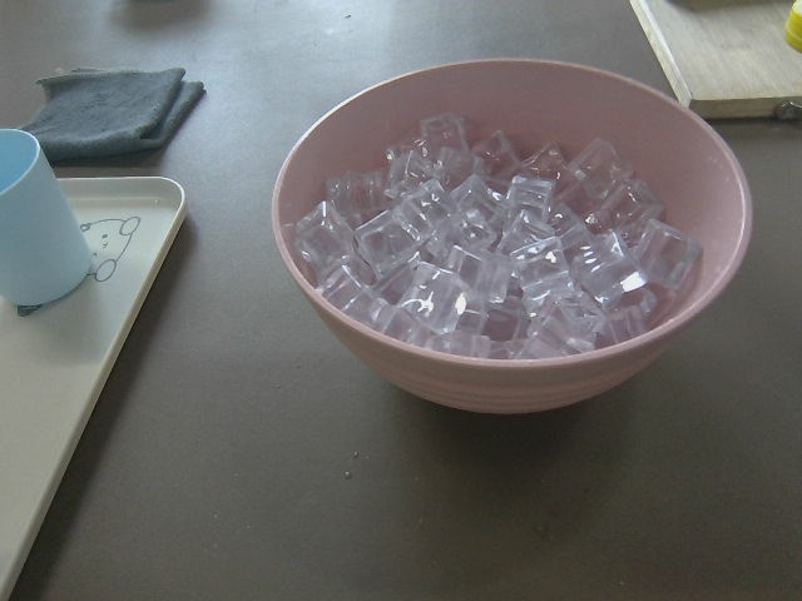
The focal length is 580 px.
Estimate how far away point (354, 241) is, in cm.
27.1
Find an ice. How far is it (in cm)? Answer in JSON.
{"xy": [667, 253], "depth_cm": 27.2}
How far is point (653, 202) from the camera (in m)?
0.296
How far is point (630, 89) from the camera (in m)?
0.294
